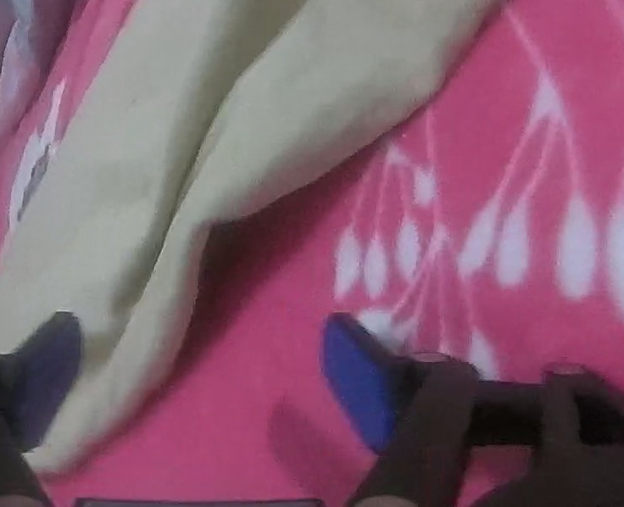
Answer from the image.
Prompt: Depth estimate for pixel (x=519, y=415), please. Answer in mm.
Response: 86

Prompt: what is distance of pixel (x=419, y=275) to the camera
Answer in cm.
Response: 16.2

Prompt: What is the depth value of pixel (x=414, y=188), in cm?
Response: 17.0

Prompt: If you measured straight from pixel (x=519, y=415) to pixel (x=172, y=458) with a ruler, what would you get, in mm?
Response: 186

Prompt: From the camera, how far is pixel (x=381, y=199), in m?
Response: 0.179

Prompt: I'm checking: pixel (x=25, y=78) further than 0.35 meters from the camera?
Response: yes

